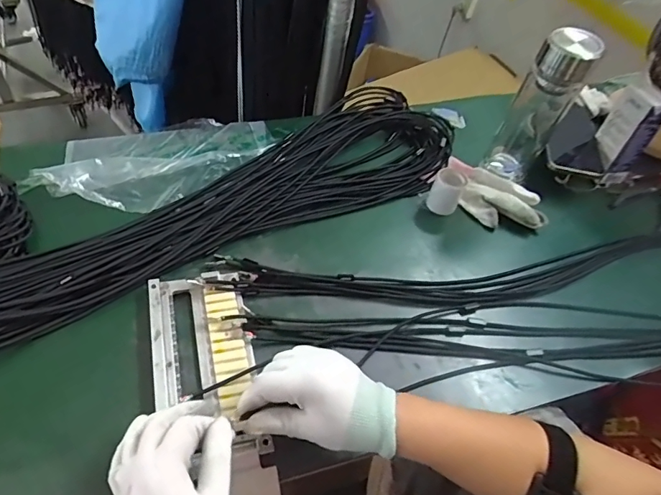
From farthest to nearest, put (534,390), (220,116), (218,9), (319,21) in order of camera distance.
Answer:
(220,116) > (218,9) > (319,21) > (534,390)

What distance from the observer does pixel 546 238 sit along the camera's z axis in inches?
24.91

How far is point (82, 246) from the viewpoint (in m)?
0.499

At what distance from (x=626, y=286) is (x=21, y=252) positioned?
29.23 inches

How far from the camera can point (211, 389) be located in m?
0.436

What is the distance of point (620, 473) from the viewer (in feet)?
1.247

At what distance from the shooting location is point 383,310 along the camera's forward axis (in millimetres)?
526

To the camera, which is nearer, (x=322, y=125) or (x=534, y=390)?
(x=534, y=390)

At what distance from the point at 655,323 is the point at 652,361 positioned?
62 millimetres

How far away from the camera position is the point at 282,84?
0.710 metres

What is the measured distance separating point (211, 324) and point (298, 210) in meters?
0.200

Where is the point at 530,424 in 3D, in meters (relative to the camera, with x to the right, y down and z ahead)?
(0.165, 0.147, 0.400)

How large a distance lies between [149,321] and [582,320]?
0.497 meters

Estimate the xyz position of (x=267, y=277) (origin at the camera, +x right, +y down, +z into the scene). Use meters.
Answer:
(-0.074, 0.035, 0.528)

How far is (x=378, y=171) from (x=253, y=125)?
0.672 ft

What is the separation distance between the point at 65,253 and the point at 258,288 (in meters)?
0.221

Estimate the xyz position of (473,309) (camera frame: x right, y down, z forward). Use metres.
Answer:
(0.164, 0.072, 0.549)

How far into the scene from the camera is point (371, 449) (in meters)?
0.366

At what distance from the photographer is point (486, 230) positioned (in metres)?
0.628

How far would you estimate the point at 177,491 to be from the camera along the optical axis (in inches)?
12.05

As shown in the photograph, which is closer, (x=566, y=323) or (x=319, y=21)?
(x=566, y=323)

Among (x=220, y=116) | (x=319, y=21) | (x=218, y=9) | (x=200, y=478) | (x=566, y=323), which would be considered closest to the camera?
(x=200, y=478)

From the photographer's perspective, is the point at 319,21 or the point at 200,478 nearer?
the point at 200,478
